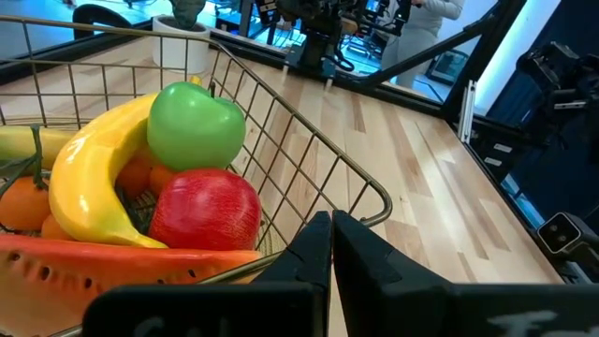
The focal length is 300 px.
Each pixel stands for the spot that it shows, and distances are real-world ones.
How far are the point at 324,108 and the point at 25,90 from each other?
1.433 ft

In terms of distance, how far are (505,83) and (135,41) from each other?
12.356 feet

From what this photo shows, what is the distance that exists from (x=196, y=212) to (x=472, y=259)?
310 mm

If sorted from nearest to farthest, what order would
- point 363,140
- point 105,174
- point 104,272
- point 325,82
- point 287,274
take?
point 287,274 → point 104,272 → point 105,174 → point 363,140 → point 325,82

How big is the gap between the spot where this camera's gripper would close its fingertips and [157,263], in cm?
10.7

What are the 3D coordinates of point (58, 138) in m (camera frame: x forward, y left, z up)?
(0.240, 0.195, 0.027)

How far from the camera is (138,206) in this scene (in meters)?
0.262

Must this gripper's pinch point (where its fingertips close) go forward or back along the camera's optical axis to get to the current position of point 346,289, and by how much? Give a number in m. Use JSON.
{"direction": "back", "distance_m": 0.024}

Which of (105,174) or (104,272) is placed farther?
(105,174)

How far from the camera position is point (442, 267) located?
1.050 ft

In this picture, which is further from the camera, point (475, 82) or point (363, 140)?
point (475, 82)

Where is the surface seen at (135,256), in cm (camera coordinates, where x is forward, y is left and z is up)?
(16.2, 9.0, -4.5)

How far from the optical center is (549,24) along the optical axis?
2901mm

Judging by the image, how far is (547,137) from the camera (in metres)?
0.815

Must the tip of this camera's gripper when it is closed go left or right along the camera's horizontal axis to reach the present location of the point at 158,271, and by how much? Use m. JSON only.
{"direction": "left", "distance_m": 0.088}

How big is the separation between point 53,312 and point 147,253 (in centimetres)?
5.8

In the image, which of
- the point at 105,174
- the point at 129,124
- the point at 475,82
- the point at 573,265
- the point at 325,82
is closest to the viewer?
the point at 105,174

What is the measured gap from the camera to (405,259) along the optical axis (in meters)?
0.069

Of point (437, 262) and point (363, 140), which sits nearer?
point (437, 262)

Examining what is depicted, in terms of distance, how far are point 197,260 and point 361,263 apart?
0.397 ft

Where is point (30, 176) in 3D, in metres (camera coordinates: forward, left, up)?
(0.226, 0.205, -0.004)

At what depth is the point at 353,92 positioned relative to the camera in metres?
0.686

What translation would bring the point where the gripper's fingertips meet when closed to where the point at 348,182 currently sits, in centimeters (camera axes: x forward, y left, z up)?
(28.8, -5.0, 0.5)

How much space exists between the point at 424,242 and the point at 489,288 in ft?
1.105

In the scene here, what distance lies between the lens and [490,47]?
2.396 feet

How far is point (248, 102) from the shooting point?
49.9cm

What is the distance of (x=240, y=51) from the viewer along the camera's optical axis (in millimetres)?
730
